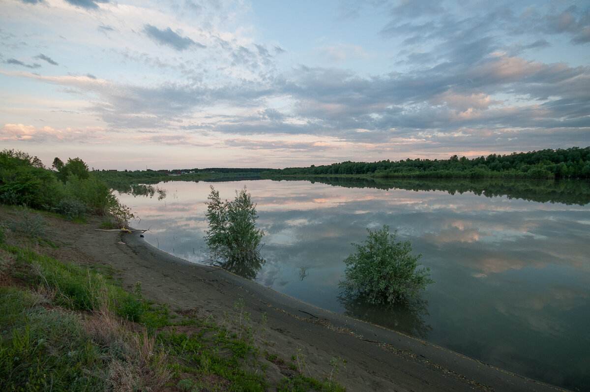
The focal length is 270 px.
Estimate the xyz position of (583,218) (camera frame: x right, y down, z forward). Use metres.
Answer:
(27.83, 2.18, 25.94)

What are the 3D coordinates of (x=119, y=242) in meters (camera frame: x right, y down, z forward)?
(-11.33, 3.01, 17.36)

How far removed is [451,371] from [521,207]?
118 ft

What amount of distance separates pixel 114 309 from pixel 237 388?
3613 mm

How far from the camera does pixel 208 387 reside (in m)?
4.47

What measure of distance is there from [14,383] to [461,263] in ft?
55.6

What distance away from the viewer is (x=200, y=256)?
54.8 feet

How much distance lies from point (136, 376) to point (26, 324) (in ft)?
6.91

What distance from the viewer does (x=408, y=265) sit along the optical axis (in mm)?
10508

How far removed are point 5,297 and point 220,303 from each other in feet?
18.7

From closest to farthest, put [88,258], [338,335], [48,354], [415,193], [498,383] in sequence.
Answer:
[48,354] < [498,383] < [338,335] < [88,258] < [415,193]

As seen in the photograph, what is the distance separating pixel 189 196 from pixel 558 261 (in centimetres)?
4692

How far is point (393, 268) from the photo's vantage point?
34.6ft

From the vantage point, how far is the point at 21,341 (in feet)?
12.2

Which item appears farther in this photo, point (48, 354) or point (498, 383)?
point (498, 383)

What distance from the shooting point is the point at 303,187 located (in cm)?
7050

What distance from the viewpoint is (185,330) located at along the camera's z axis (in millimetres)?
6742

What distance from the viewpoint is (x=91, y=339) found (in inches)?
168

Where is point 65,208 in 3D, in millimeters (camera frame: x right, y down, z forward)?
(-18477, 1030, 21688)

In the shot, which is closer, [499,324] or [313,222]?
[499,324]

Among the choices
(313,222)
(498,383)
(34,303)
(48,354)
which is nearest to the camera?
(48,354)

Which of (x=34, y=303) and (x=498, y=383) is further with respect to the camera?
(x=498, y=383)

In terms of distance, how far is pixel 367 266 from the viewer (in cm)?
1088
